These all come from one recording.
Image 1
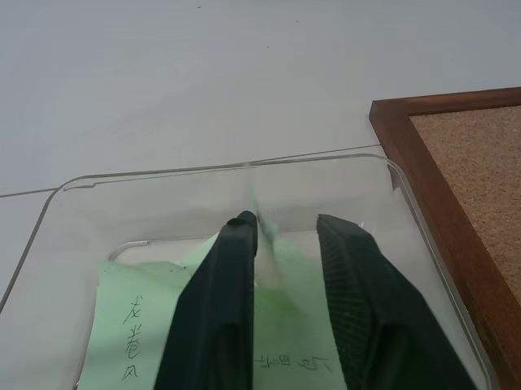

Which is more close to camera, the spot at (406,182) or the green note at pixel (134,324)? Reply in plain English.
The green note at pixel (134,324), by the look of it.
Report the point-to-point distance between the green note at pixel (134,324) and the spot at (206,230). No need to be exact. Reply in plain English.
~0.06 metres
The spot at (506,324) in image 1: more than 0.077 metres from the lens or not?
Yes
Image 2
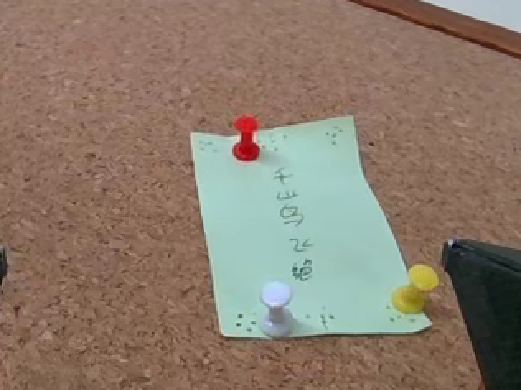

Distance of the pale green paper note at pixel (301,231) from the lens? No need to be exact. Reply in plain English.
Around 0.18 metres.
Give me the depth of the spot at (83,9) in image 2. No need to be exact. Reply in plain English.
Its depth is about 0.25 metres.
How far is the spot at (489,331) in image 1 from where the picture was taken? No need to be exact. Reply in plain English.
Somewhere near 0.13 metres.
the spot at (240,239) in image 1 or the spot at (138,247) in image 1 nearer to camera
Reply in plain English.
the spot at (240,239) in image 1
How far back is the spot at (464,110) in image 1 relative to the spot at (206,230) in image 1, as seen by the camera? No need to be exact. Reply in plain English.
Around 0.04 metres, I think.
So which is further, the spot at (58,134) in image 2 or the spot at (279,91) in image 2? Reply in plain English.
The spot at (279,91) in image 2 lies farther out.
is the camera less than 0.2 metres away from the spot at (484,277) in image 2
Yes
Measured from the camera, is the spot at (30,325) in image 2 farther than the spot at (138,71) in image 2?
No
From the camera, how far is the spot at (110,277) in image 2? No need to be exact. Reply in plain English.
About 0.15 metres from the camera.
